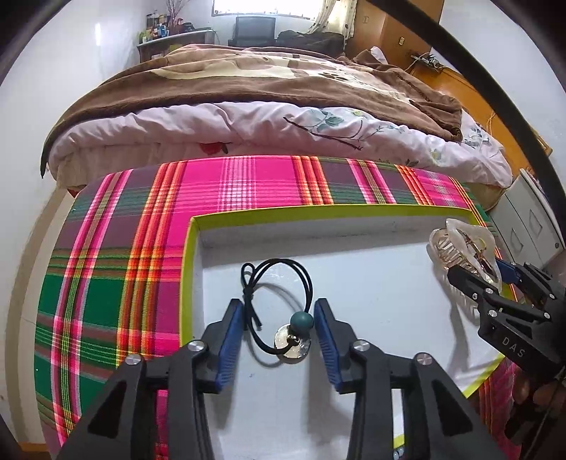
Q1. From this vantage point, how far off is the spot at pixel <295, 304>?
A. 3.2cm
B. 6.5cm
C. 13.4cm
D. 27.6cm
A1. C.

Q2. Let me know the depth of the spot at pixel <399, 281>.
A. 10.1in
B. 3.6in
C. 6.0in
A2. C.

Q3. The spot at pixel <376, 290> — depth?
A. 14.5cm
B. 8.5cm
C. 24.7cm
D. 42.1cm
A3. A.

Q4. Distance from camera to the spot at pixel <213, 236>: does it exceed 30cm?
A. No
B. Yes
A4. A.

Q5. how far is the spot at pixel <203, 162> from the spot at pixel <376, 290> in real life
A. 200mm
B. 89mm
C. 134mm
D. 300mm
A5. A.

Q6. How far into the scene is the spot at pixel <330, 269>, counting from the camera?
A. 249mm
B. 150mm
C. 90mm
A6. B.

